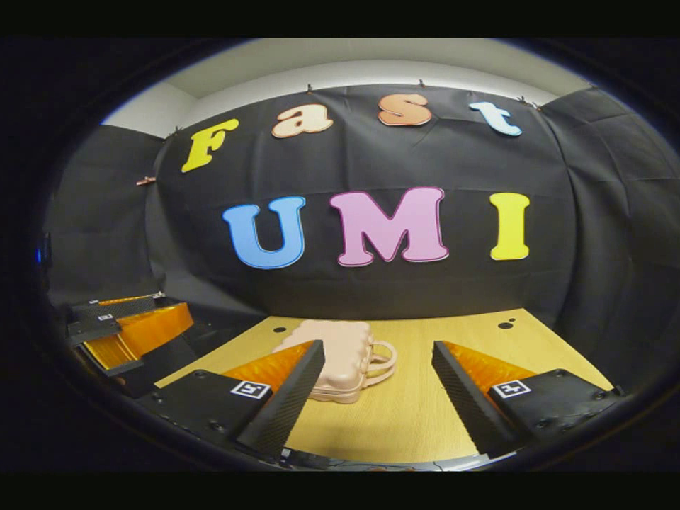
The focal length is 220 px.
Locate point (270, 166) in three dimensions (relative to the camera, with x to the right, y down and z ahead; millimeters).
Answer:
(-281, -389, 719)

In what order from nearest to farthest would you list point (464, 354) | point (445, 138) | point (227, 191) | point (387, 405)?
point (464, 354) < point (387, 405) < point (445, 138) < point (227, 191)

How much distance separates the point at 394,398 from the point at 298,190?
773mm

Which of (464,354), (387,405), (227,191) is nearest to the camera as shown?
(464,354)

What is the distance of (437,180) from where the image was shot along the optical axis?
1.977ft

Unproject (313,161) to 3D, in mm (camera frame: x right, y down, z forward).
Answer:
(-106, -375, 686)

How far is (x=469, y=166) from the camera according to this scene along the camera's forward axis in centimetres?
56.1

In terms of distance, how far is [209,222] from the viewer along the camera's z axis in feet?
2.42

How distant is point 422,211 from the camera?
63.6 centimetres

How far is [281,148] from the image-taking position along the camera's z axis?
696mm

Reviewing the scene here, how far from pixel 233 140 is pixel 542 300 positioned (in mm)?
1579

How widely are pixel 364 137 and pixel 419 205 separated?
1.086ft

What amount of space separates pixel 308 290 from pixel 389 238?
1.246ft

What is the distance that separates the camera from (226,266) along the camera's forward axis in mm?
828

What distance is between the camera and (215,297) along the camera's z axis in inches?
33.63

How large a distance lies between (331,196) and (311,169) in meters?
0.14

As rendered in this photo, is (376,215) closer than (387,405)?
No

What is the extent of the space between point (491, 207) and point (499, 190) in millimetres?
86

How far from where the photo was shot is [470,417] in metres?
0.05

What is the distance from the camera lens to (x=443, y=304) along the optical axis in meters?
0.71

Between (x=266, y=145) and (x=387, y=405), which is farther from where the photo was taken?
(x=266, y=145)

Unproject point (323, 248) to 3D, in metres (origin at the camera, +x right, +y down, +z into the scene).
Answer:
(-0.059, -0.027, 0.757)
